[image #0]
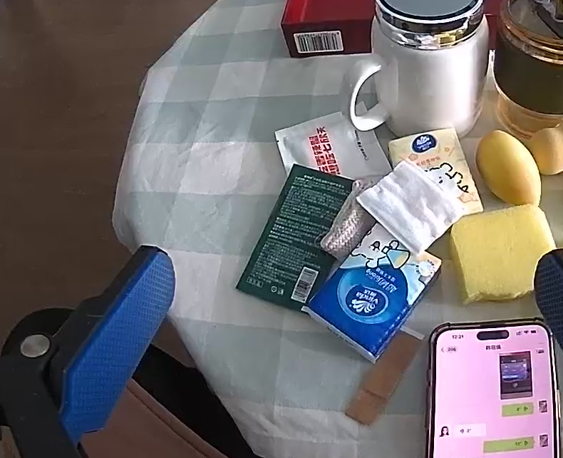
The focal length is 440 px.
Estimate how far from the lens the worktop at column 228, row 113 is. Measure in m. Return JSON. {"value_m": 0.400}
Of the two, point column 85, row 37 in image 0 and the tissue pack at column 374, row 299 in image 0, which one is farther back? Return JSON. {"value": "point column 85, row 37 in image 0"}
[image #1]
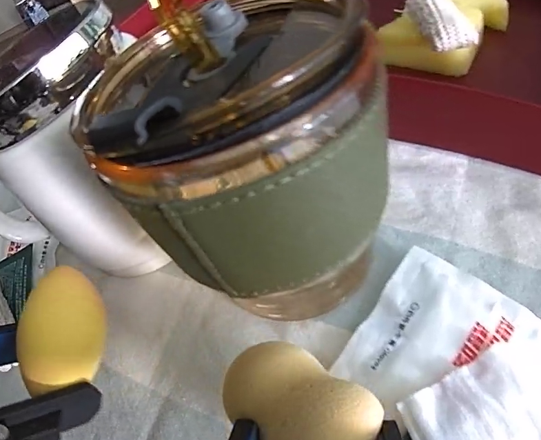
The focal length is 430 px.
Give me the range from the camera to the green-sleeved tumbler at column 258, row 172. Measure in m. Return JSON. {"value_m": 0.091}
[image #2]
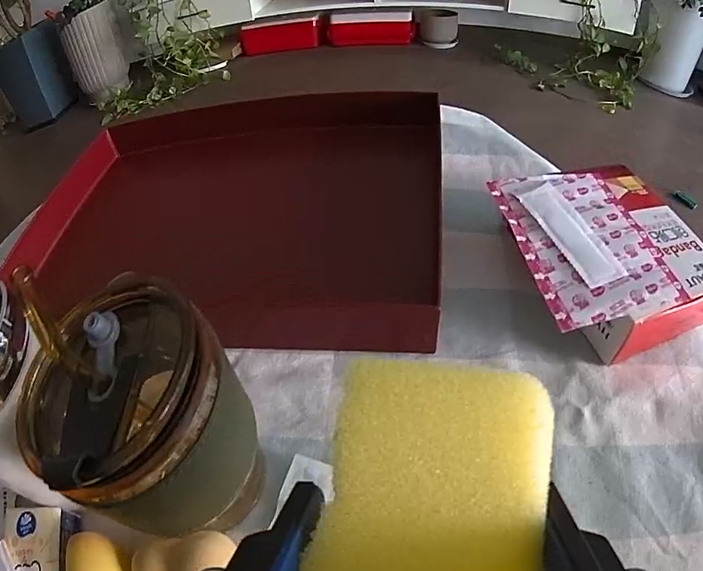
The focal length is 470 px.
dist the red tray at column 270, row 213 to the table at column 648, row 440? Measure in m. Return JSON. {"value_m": 0.303}
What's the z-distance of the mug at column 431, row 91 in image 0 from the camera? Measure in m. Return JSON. {"value_m": 0.274}
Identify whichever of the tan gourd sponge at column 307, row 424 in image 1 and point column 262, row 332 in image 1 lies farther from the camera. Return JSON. {"value": "point column 262, row 332 in image 1"}
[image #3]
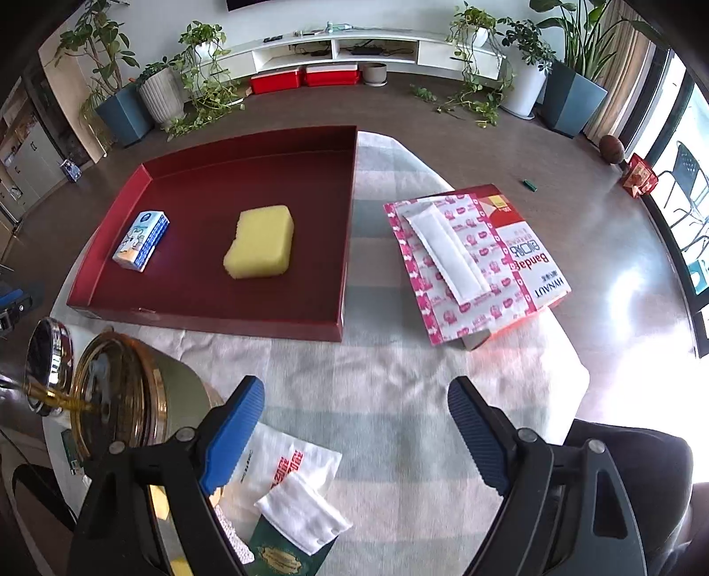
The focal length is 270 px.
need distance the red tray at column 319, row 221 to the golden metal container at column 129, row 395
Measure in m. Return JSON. {"value_m": 0.224}
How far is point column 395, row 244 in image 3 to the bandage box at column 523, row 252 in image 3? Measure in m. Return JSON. {"value_m": 0.118}
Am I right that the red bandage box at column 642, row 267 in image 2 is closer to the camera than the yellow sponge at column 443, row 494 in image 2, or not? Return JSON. {"value": false}
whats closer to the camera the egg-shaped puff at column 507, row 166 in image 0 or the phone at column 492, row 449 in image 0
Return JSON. {"value": "phone"}
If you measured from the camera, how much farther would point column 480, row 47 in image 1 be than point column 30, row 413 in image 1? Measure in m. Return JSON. {"value_m": 0.133}
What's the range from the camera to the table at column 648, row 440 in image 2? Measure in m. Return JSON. {"value_m": 0.205}
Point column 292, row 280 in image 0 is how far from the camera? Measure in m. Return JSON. {"value_m": 0.306}
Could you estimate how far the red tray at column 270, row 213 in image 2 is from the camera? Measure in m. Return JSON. {"value_m": 0.354}
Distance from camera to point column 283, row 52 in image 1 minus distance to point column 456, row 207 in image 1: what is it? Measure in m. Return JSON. {"value_m": -0.081}
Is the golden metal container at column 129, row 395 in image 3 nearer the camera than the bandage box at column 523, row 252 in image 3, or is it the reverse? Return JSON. {"value": "golden metal container"}
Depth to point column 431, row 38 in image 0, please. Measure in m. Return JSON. {"value_m": 0.240}
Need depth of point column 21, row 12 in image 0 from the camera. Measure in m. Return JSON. {"value_m": 1.829}
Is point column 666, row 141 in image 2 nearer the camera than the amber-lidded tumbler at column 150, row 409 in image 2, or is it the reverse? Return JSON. {"value": "amber-lidded tumbler at column 150, row 409 in image 2"}
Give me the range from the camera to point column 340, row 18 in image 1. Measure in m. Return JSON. {"value_m": 0.100}
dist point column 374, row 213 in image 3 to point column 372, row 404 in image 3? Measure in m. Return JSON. {"value_m": 0.184}
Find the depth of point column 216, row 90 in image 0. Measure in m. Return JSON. {"value_m": 0.419}
